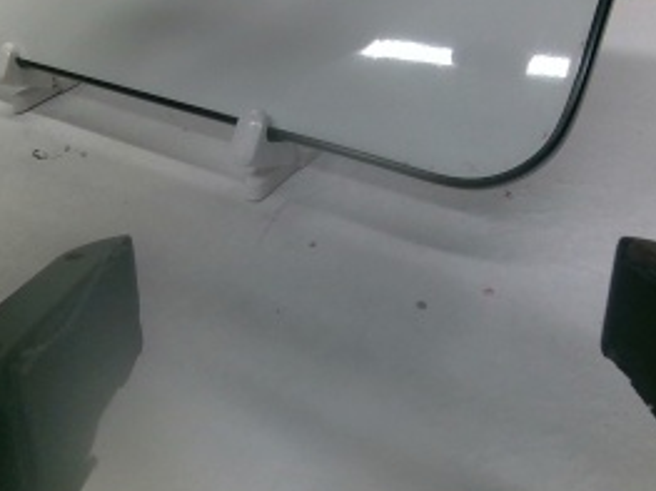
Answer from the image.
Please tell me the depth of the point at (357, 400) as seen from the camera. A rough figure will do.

15 cm

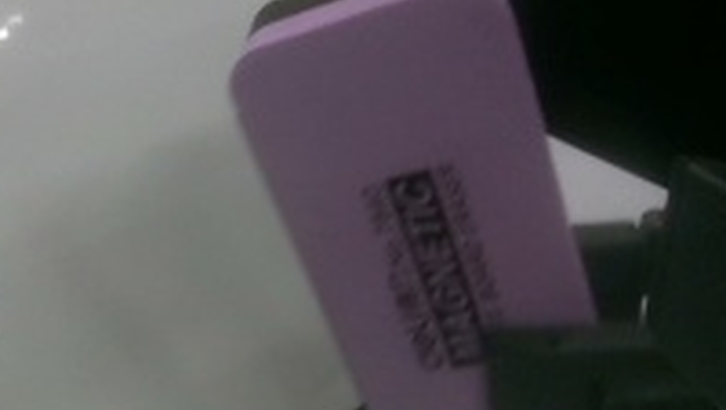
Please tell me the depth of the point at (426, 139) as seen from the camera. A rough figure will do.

14 cm

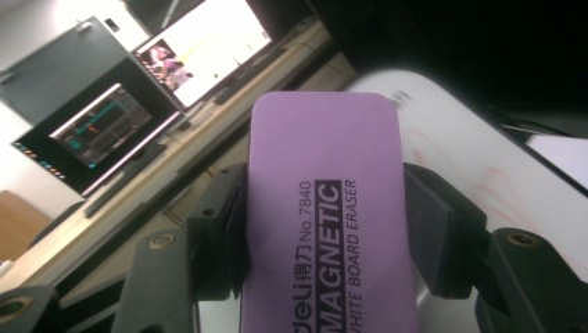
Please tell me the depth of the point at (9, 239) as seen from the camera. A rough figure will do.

314 cm

